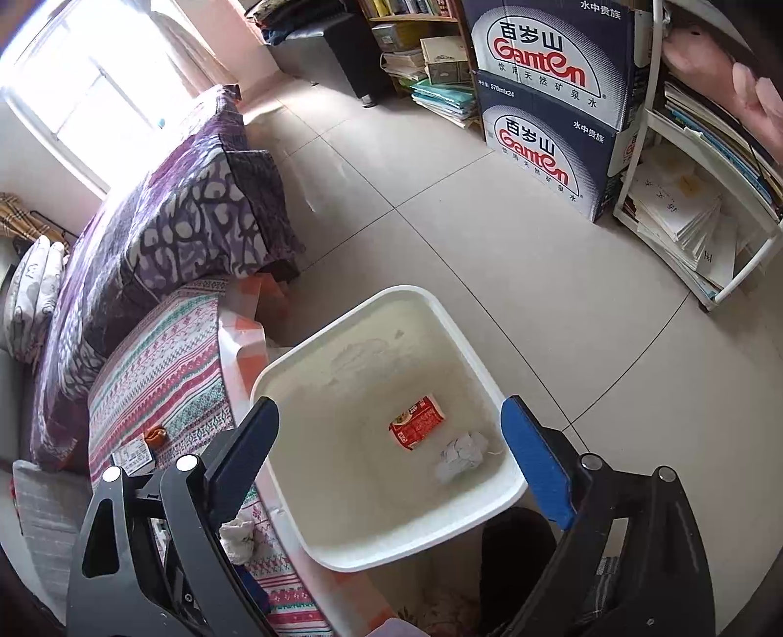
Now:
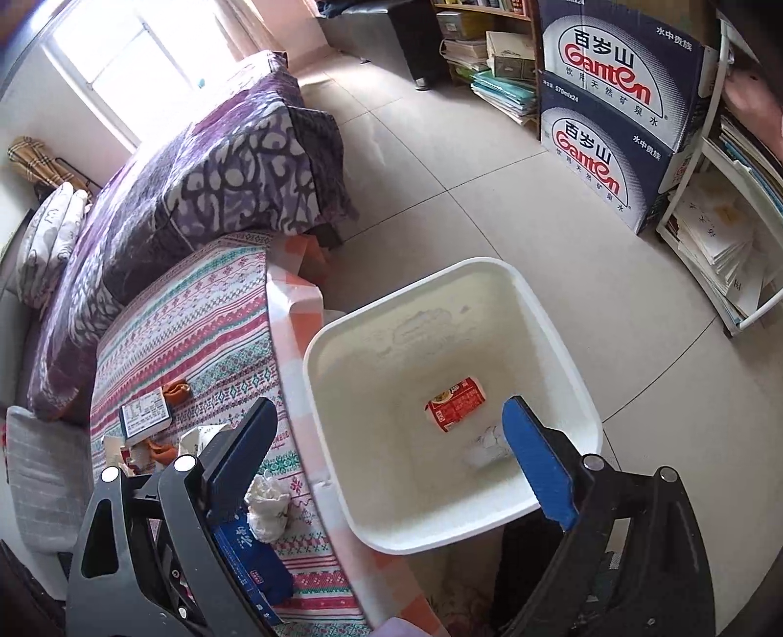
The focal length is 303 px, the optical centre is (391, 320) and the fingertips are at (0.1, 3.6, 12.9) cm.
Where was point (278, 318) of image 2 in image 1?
[228, 363]
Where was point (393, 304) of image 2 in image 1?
[325, 339]
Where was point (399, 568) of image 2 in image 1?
[358, 583]
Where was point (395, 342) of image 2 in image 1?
[338, 373]
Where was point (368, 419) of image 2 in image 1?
[327, 446]
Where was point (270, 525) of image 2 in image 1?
[239, 549]
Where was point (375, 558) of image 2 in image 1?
[332, 575]
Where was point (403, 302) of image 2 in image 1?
[335, 336]
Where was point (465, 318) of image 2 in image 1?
[401, 343]
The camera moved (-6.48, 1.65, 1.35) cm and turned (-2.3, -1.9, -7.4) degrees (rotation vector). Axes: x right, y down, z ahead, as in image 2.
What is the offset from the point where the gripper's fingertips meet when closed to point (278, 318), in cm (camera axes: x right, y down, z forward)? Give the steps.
In image 1: (228, 363)
Lens distortion: too large to triangulate
Depth by eye ≈ 31.7 cm
Right of the camera ≈ -12.5 cm
Down from the camera ≈ -0.2 cm
From the fingertips = (right, down, depth) - fingertips = (-12.5, -0.2, 31.7) - (0.1, 3.6, 12.9) = (-12.6, -3.8, 18.8) cm
Would the fingertips close on that exact spot? no
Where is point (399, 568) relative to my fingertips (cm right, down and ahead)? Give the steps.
In image 1: (358, 583)
Lens distortion: too large to triangulate
Depth by eye ≈ 21.9 cm
Right of the camera ≈ 0.7 cm
Down from the camera ≈ 23.9 cm
From the fingertips = (right, down, depth) - fingertips = (0.7, 23.9, 21.9) - (0.1, 3.6, 12.9) = (0.6, 20.3, 9.0) cm
Would the fingertips close on that exact spot? no
